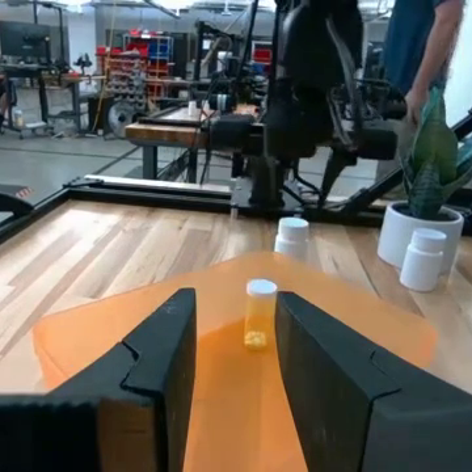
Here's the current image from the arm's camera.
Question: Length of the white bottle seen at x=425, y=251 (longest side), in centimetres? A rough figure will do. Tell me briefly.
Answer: It's 8 cm long.

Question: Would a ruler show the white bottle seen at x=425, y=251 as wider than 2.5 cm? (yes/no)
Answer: Yes

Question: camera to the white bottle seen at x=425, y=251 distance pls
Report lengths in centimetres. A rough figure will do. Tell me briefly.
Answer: I'd estimate 51 cm.

